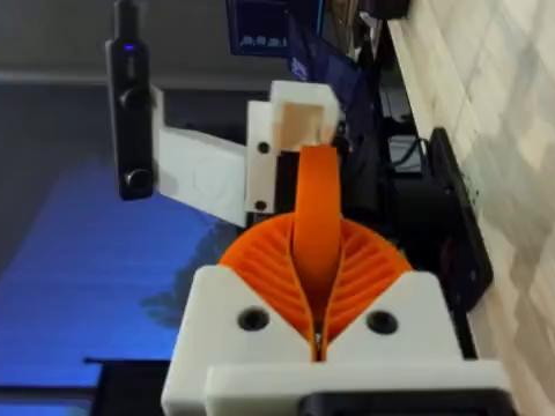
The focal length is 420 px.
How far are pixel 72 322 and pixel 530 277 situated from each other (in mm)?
2205

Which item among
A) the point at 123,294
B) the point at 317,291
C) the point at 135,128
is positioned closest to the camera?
the point at 317,291

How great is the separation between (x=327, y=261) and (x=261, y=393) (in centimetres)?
5.7

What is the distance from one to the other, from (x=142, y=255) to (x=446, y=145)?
2040mm

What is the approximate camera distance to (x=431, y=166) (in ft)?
1.515

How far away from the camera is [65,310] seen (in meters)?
2.122

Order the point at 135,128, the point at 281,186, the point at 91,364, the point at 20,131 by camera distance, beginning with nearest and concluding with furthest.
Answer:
the point at 281,186 → the point at 135,128 → the point at 91,364 → the point at 20,131

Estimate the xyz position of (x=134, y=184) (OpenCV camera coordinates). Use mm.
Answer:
(-110, -19, 336)

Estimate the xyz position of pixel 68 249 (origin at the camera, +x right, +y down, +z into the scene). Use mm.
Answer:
(-1073, 211, 2259)

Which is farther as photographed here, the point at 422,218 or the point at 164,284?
the point at 164,284

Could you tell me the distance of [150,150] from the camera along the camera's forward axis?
32.9cm

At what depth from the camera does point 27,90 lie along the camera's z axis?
8.870 ft

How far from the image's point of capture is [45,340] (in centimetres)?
206.2

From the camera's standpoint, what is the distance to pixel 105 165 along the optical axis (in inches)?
97.80

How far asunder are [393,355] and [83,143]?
273.5 cm

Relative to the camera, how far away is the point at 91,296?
2.156 metres

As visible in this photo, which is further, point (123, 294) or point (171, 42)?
point (171, 42)

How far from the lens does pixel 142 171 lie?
33.2 centimetres

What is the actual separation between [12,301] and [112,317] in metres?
0.494

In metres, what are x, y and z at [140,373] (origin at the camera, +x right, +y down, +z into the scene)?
(-0.489, 0.596, 1.560)

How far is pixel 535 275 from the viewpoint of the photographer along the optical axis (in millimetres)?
283

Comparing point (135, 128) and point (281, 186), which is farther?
point (135, 128)

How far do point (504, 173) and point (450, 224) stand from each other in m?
0.078
